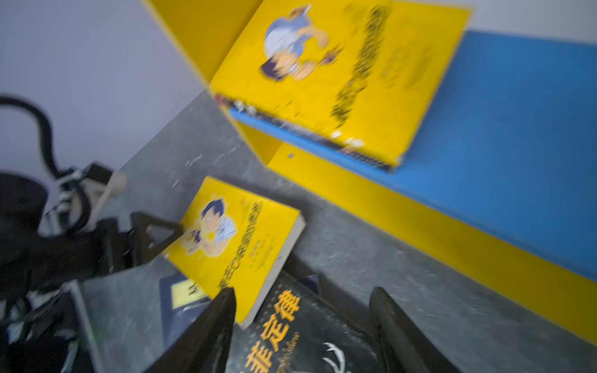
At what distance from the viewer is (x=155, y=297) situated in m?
0.34

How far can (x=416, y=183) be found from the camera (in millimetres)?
173

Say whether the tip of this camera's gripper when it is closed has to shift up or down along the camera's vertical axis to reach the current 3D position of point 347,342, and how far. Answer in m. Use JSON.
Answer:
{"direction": "down", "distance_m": 0.116}

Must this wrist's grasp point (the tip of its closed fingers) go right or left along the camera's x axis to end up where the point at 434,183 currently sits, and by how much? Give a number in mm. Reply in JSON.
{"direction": "right", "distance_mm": 109}

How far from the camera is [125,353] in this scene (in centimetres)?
31.3

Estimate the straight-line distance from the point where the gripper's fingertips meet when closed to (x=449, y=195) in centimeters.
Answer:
14.2

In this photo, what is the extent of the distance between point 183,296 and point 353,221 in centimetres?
27.5

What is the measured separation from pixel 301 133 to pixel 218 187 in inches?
9.23

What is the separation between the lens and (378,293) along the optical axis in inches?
3.39

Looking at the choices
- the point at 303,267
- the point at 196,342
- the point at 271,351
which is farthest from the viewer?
the point at 303,267

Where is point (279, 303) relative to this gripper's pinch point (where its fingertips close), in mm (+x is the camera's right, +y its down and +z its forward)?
(-27, 94, 165)

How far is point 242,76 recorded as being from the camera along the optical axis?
0.22 meters

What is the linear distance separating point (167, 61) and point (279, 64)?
0.43 metres

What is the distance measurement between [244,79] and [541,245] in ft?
0.89

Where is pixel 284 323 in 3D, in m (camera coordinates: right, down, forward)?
(-0.021, 0.161, 0.248)

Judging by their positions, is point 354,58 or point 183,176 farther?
point 183,176

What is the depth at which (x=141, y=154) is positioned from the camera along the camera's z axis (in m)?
0.50

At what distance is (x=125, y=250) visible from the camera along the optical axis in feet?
0.88

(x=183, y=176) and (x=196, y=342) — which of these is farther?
(x=183, y=176)

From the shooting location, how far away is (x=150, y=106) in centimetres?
49.8

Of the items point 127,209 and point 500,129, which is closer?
point 500,129

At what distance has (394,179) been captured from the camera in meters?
0.18

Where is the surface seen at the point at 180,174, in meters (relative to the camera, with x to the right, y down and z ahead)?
(-0.257, -0.011, 0.442)

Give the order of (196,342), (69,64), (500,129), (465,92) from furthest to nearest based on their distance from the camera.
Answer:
(69,64)
(465,92)
(500,129)
(196,342)

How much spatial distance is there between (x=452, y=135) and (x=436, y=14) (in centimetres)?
9.4

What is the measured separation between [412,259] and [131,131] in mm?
627

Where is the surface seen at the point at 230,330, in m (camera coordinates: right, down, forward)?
(-0.031, 0.060, 0.089)
